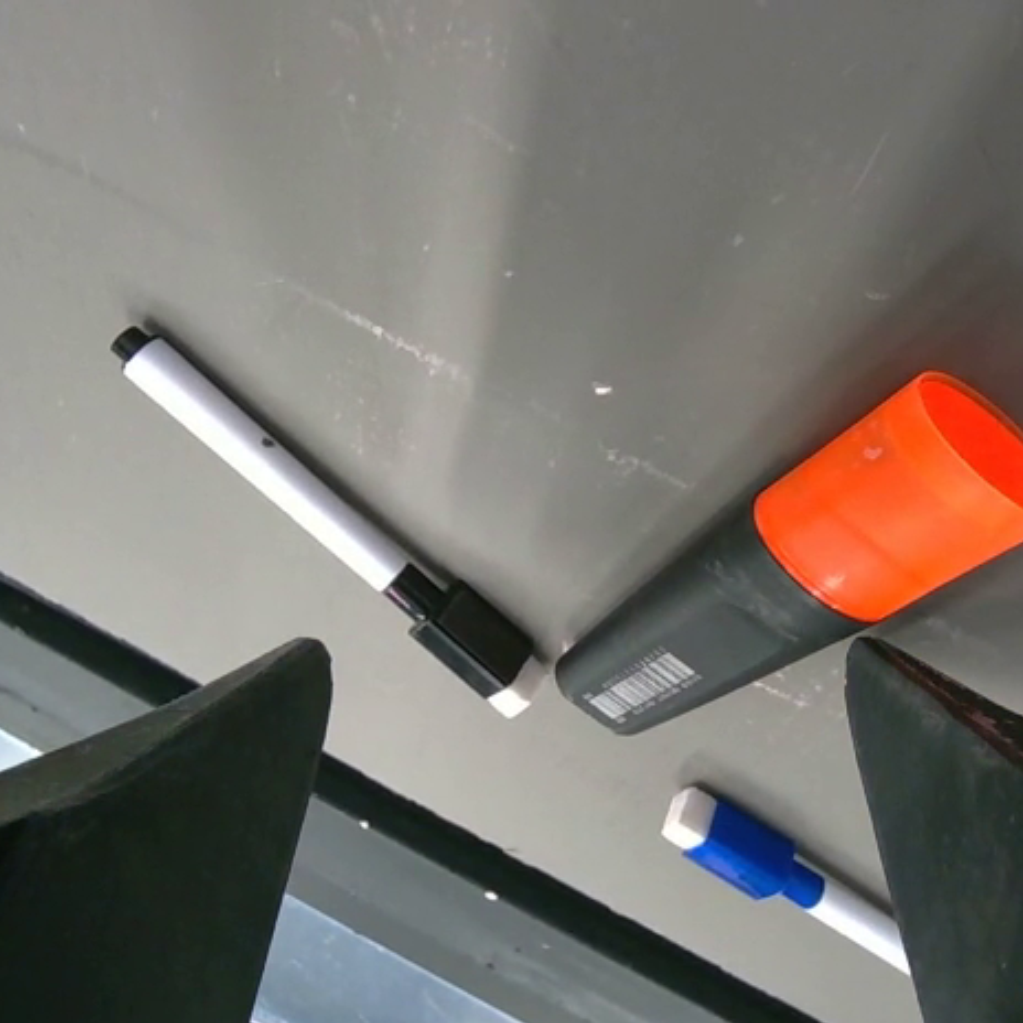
[request] Is the orange-capped highlighter more than 6 centimetres in width?
(A) No
(B) Yes
[reply] A
[request] What's the camera's distance to the orange-capped highlighter?
(A) 5.3 centimetres
(B) 2.6 centimetres
(C) 10.6 centimetres
(D) 1.3 centimetres
[reply] C
